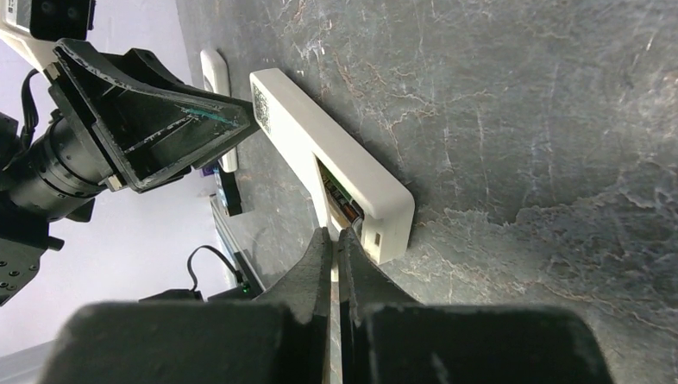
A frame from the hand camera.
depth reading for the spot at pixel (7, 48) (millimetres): 539
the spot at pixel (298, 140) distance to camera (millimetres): 190
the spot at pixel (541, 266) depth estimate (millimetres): 106
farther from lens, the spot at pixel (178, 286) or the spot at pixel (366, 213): spot at pixel (178, 286)
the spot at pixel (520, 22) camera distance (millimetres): 93
